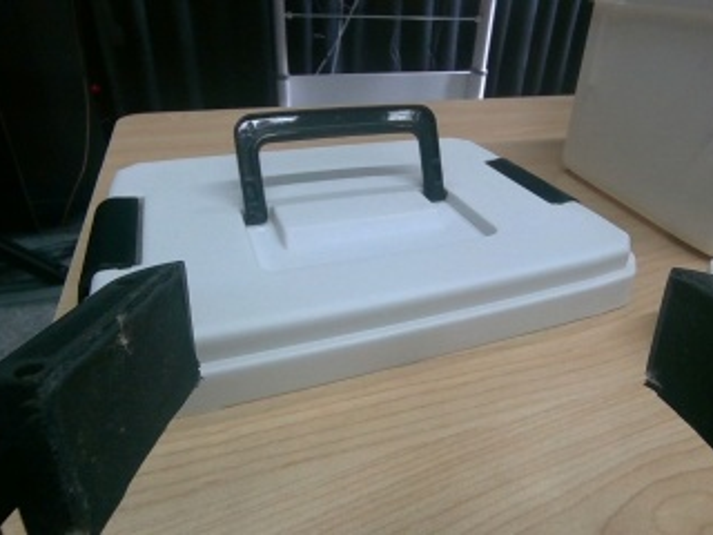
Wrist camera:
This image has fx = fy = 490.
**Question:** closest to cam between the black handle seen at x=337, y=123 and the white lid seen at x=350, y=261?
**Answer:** The white lid, by the look of it.

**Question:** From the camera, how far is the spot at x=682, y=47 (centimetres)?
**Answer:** 25.2cm.

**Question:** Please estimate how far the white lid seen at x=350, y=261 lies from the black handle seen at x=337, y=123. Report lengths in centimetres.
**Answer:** About 7.8cm.

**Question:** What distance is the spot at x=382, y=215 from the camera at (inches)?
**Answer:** Its depth is about 9.4in.

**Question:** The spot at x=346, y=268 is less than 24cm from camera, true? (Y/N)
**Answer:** Y.

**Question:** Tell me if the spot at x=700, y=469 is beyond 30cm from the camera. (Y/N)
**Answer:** N.

